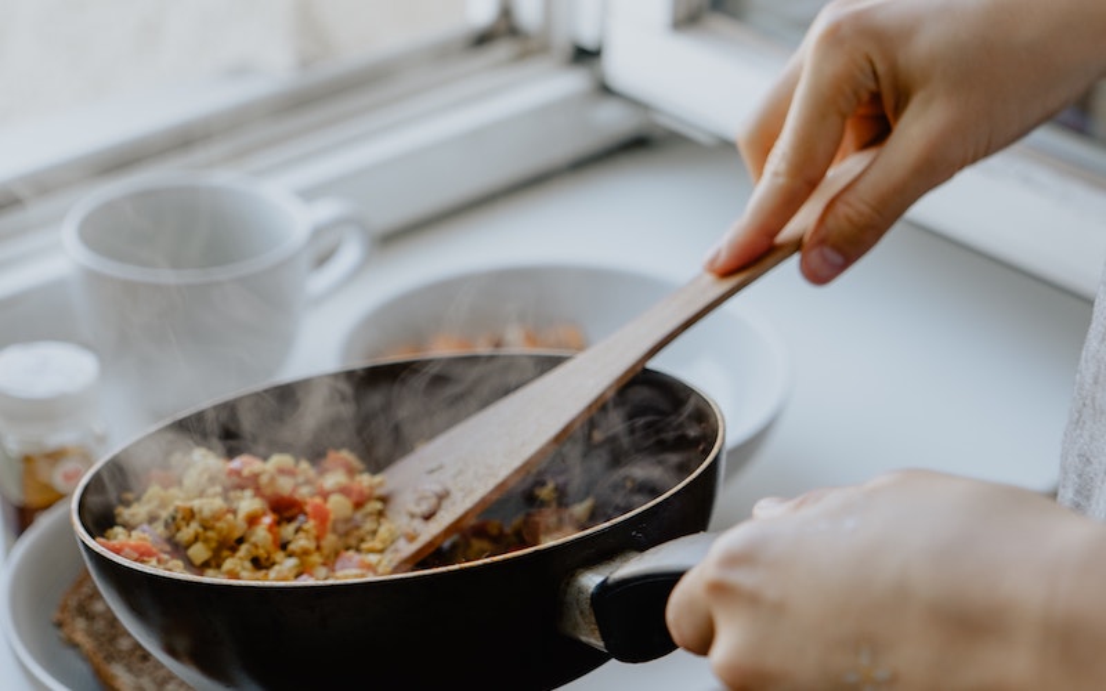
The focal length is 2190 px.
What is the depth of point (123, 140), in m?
0.999
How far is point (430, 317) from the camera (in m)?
0.939
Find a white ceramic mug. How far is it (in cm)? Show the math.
Location: (203, 279)
Edges: (82, 315), (367, 230)
Apparent size = √((367 - 82)² + (315 - 230)²) = 297 px
Physical size ≈ 11.9 cm
Depth = focal length · physical size / apparent size = 2190 · 11.9 / 297 = 87.7 cm
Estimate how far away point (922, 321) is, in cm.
100.3
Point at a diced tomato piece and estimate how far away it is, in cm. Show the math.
Location: (130, 549)
Edges: (96, 541), (161, 554)
Apparent size = √((161 - 96)² + (554 - 541)²) = 66 px
Physical size ≈ 2.2 cm
Depth = focal length · physical size / apparent size = 2190 · 2.2 / 66 = 73.0 cm
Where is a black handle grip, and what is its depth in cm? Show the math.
Location: (644, 599)
Edges: (610, 652), (701, 532)
Apparent size = √((701 - 610)² + (652 - 532)²) = 151 px
Physical size ≈ 4.5 cm
Depth = focal length · physical size / apparent size = 2190 · 4.5 / 151 = 65.3 cm
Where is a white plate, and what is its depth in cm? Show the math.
Location: (597, 310)
Edges: (386, 297), (788, 372)
Apparent size = √((788 - 386)² + (372 - 297)²) = 409 px
Physical size ≈ 17.5 cm
Depth = focal length · physical size / apparent size = 2190 · 17.5 / 409 = 93.7 cm
